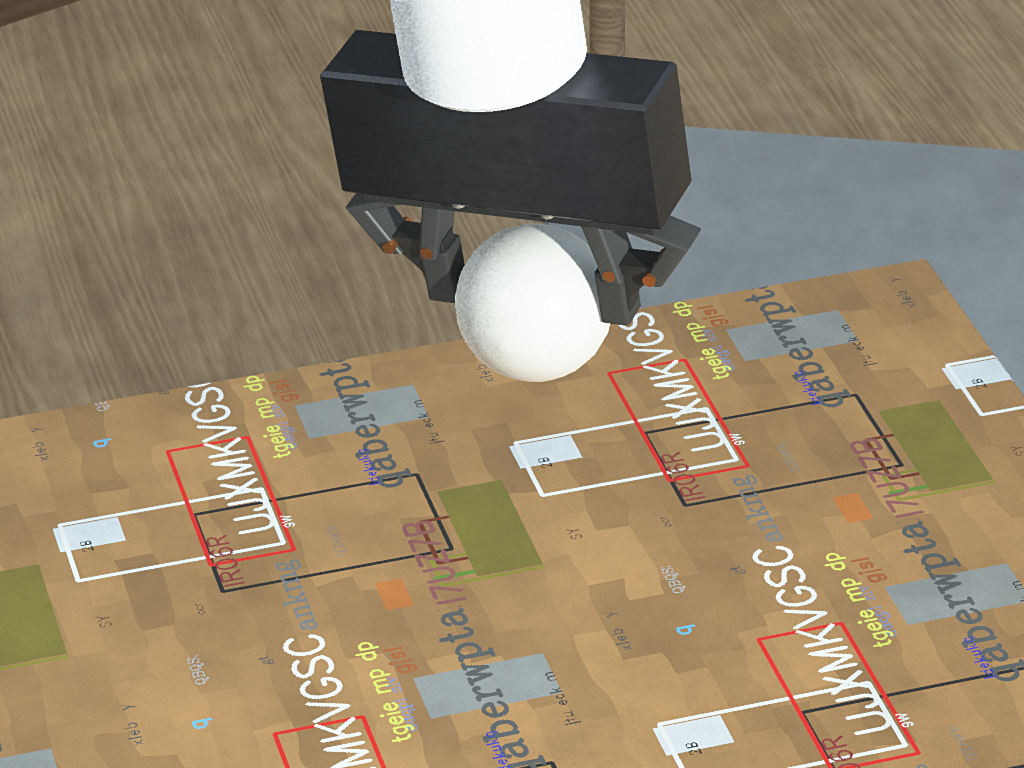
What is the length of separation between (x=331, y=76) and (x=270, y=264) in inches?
95.95

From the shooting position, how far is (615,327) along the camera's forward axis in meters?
1.945

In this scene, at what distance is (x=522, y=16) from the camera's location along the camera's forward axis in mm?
1266

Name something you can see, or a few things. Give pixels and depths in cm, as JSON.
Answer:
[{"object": "ball", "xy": [531, 303], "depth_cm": 134.1}]

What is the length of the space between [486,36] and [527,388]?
2.116 ft

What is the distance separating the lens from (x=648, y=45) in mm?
4104

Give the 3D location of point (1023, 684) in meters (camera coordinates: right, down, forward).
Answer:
(0.228, 0.134, 1.703)

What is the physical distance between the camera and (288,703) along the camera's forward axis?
1699 mm

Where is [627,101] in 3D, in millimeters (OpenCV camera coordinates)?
(39, -95, 1281)

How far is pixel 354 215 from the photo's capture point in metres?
1.368

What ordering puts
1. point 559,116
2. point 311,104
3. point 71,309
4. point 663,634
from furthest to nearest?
1. point 311,104
2. point 71,309
3. point 663,634
4. point 559,116

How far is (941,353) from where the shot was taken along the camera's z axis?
75.65 inches

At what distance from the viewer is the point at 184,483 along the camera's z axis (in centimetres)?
183.8

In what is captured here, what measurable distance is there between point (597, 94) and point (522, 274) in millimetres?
85

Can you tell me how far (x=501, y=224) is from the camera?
3809 mm

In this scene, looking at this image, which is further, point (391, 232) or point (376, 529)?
point (376, 529)

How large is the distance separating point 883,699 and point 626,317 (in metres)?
0.404

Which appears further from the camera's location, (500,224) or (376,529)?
(500,224)
